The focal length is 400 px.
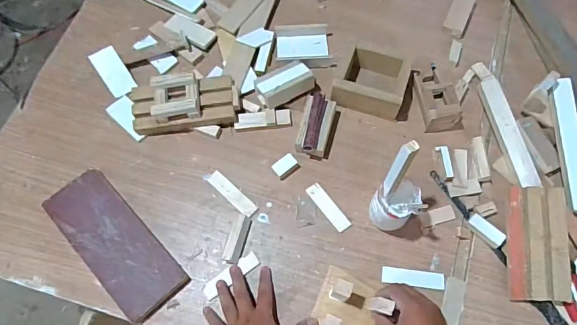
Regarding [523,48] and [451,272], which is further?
[523,48]

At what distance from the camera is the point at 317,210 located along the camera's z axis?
2.074ft

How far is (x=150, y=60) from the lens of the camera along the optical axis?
754 mm

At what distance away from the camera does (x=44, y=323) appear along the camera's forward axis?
1.303 metres

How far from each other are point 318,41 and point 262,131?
21.8 centimetres

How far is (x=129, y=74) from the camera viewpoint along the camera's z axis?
740 mm

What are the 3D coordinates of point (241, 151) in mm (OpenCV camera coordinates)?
(-77, -17, 683)

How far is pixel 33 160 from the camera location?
68.7cm

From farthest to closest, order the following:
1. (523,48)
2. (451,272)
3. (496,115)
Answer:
(523,48) → (496,115) → (451,272)

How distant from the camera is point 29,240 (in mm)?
638

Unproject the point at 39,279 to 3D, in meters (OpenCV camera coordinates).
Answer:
(-0.363, 0.174, 0.612)

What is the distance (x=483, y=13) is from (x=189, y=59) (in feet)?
1.905

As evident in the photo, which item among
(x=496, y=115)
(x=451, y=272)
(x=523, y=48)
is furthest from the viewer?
(x=523, y=48)

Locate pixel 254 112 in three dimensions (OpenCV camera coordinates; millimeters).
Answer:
(-56, -86, 707)

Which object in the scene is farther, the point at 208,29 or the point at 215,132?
the point at 208,29

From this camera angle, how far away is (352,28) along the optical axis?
78.1 centimetres

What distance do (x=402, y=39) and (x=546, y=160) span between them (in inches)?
13.40

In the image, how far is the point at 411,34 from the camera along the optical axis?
76.6 centimetres

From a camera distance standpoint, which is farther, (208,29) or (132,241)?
(208,29)

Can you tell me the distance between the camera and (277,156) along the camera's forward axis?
2.209 feet

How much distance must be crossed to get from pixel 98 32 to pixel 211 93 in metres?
0.257

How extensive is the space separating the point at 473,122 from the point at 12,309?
4.741ft

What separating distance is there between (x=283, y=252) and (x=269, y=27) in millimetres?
419
